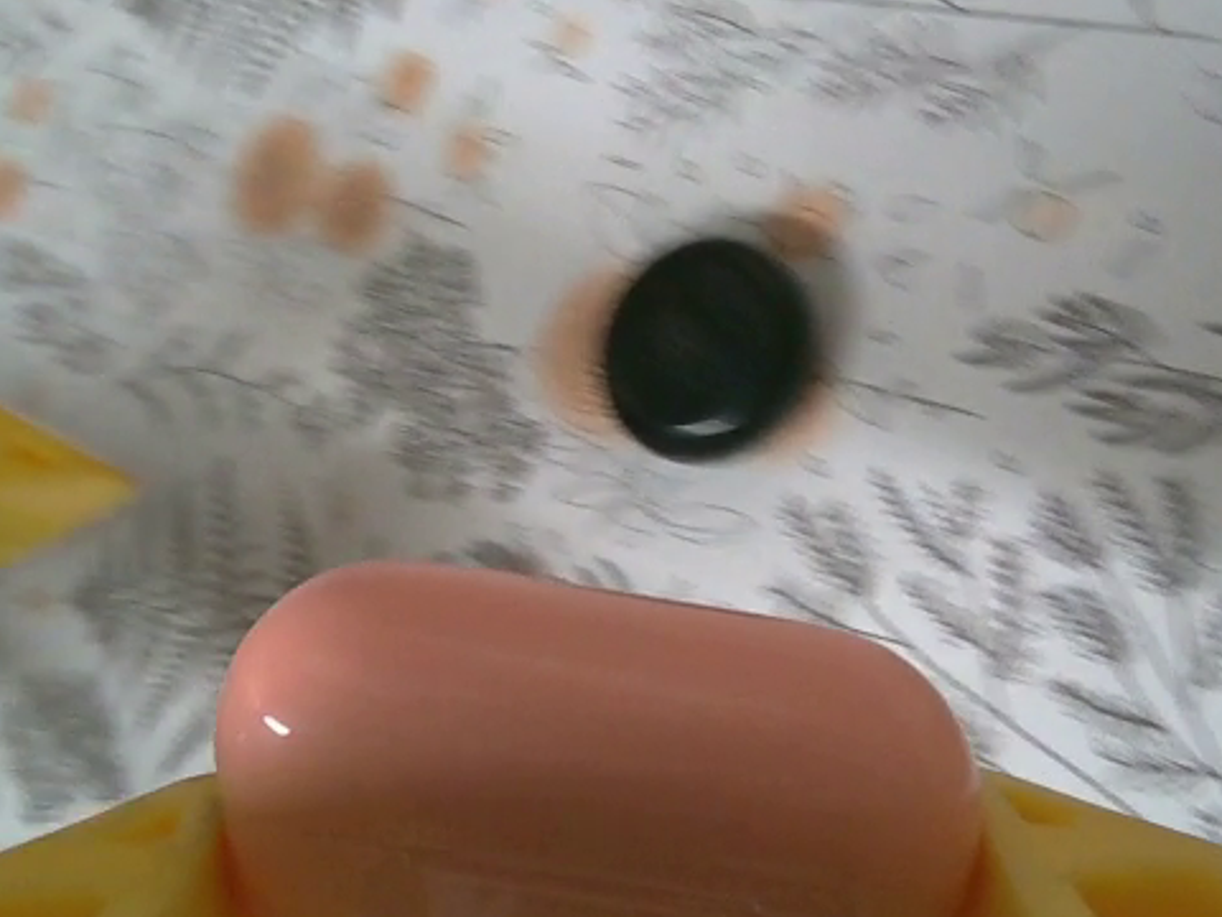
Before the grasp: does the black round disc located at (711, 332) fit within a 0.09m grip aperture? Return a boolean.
true
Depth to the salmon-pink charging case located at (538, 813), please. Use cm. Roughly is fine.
That's 7cm.
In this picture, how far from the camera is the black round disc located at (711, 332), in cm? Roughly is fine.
It's about 20cm away.
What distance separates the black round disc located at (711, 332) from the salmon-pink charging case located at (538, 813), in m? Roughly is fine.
approx 0.15m
